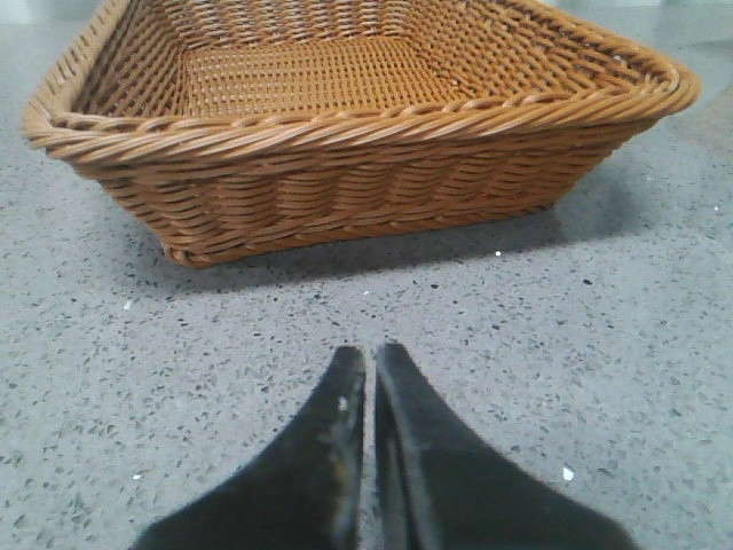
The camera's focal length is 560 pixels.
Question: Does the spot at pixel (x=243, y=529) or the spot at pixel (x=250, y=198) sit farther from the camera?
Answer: the spot at pixel (x=250, y=198)

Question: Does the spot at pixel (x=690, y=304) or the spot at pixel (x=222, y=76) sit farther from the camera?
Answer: the spot at pixel (x=222, y=76)

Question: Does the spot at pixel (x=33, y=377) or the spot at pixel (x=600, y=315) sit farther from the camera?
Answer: the spot at pixel (x=600, y=315)

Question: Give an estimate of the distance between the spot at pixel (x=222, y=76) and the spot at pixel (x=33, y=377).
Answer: 25.9 centimeters

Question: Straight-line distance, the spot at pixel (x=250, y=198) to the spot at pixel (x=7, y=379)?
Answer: 9.2 centimeters

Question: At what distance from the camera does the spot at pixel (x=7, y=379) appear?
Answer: 17.4 centimeters

